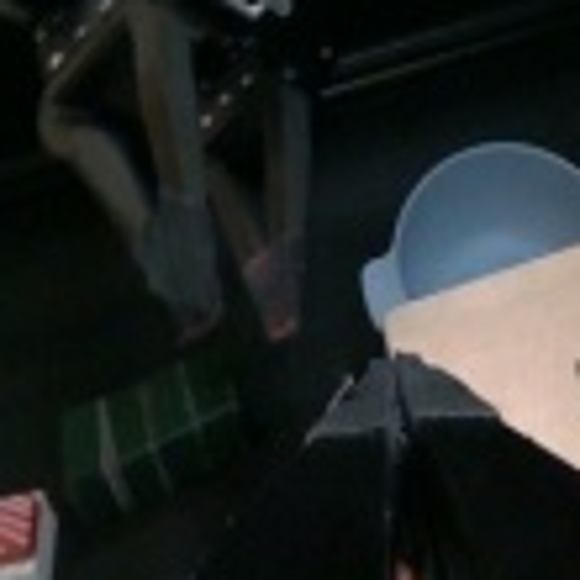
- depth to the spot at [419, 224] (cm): 49.0
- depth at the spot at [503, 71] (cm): 60.5
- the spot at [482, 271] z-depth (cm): 50.4
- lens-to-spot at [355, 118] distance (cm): 60.7
